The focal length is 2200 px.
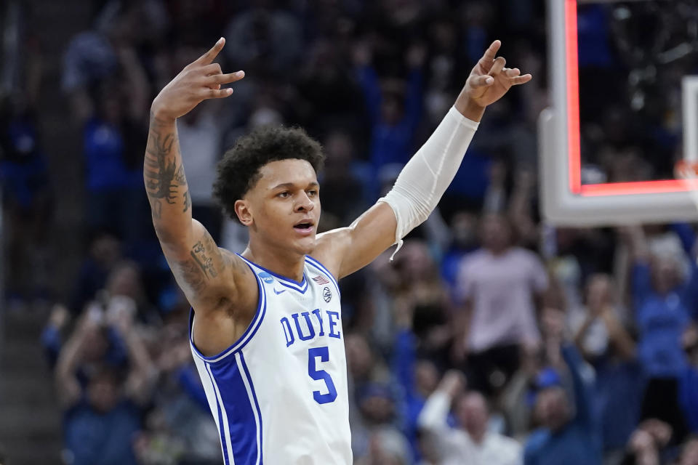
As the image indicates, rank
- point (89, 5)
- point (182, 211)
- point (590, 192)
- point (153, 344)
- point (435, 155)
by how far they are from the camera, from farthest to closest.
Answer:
1. point (89, 5)
2. point (153, 344)
3. point (590, 192)
4. point (435, 155)
5. point (182, 211)

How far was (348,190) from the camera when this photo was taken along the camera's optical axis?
898 inches

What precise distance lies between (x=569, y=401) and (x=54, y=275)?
9.98 m

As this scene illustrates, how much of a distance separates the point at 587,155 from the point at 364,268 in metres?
8.33

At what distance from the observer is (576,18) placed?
533 inches

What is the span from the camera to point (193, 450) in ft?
64.6

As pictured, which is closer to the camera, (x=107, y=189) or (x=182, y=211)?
(x=182, y=211)

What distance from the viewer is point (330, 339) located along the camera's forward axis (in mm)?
8984

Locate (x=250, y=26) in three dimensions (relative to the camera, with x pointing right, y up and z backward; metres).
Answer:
(-1.21, 2.53, -27.03)

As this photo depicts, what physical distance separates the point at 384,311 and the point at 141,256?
420 centimetres

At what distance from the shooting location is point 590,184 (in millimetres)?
13234

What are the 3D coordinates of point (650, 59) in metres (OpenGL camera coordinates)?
(1.92, 1.11, -14.05)

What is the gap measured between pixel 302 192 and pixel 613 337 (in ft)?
33.0

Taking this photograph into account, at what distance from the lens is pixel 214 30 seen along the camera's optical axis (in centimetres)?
2864

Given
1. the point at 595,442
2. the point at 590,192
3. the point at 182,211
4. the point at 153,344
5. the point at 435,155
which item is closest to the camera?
the point at 182,211

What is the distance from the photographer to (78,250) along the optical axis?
2677cm

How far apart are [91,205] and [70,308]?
4.46 ft

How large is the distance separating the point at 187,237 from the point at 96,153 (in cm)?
1647

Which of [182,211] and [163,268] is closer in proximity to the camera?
[182,211]

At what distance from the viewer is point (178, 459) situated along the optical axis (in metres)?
19.7

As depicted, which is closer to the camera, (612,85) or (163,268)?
(612,85)

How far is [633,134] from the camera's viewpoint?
15617mm

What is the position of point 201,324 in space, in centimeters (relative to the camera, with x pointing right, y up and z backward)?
(-58, -36, -859)
